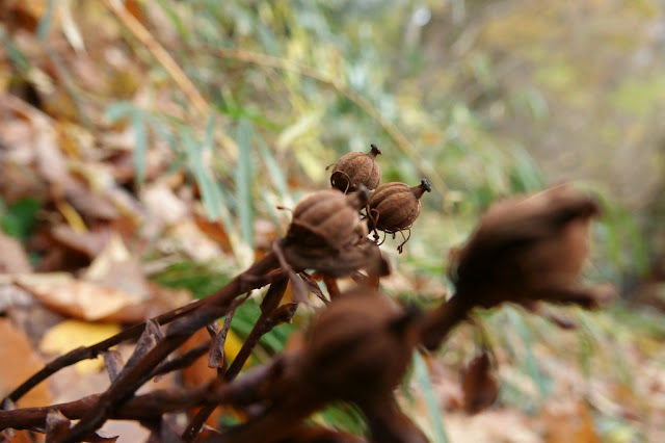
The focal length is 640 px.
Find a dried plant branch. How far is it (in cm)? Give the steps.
Position in the image: (347, 95)
Opposite edges: (210, 47), (447, 186)
Span in the image = √((447 - 210)² + (186 - 47)²) = 275 px
Actual span ≈ 18.0 cm
Distance from the camera = focal length × actual span / span in the image = 640 × 18.0 / 275 = 41.9 cm
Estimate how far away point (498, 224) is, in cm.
9.9
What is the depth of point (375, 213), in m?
0.13
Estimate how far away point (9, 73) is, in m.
0.41
